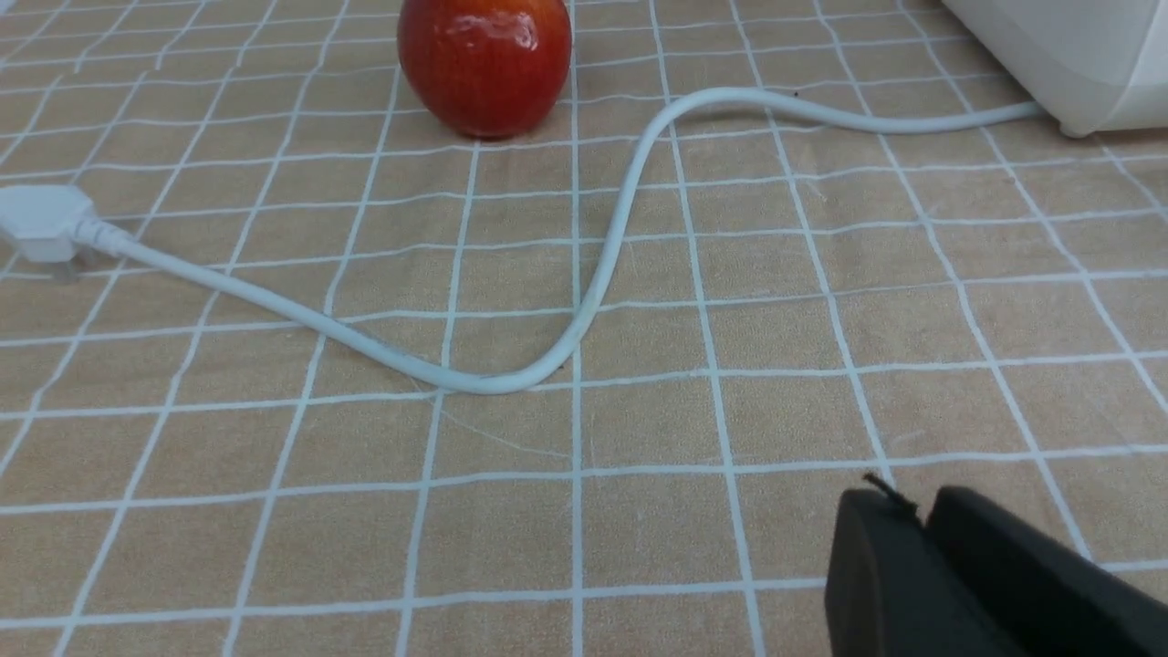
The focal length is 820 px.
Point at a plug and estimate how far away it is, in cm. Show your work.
Location: (41, 224)
Edge pixels: (46, 185), (46, 263)
Apparent size = 263 - 185 = 78 px
Real size ~ 3.1 cm
Distance from the camera = focal length * real size / apparent size = 820 * 3.1 / 78 = 32.6 cm
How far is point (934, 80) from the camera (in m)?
0.434
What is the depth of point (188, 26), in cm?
47.2
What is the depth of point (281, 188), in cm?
35.9
